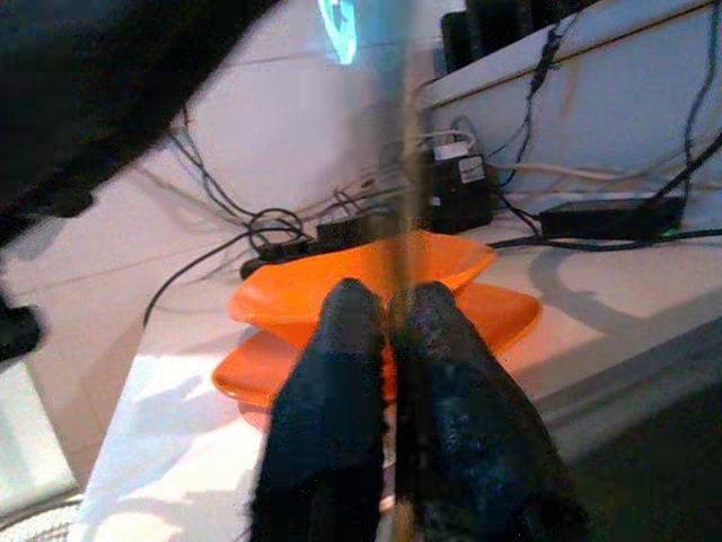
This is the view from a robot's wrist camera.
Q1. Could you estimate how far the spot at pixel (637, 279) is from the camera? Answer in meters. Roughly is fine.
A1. 0.36 meters

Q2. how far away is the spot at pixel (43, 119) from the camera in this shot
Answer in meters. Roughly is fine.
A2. 0.06 meters

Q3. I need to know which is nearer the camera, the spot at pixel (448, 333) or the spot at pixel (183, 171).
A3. the spot at pixel (448, 333)

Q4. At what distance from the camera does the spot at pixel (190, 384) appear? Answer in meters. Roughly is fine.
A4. 0.37 meters

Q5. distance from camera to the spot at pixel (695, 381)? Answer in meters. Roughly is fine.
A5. 0.23 meters

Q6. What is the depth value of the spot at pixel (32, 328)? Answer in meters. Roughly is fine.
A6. 0.10 meters

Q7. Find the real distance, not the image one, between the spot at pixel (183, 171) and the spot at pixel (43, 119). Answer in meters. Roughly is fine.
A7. 0.75 meters

